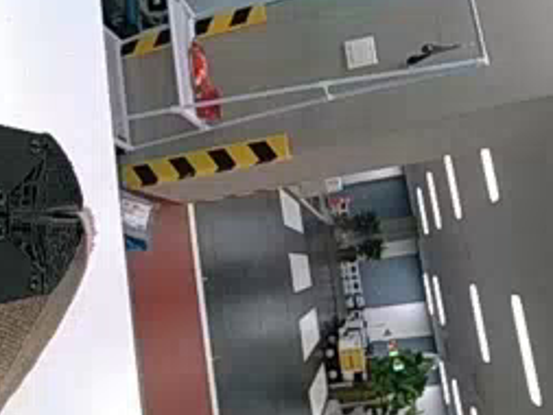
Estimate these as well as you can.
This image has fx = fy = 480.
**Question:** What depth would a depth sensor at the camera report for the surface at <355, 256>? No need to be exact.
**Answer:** About 47 ft.

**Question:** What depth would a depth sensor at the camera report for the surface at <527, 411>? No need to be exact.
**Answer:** About 20 ft.

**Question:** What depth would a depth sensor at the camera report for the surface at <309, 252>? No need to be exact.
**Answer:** About 29 ft.

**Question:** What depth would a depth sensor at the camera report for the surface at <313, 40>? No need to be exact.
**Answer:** About 7 ft.

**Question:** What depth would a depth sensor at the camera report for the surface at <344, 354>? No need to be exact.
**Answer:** About 27 ft.

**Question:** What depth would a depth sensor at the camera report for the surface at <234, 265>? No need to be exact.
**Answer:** About 13 ft.

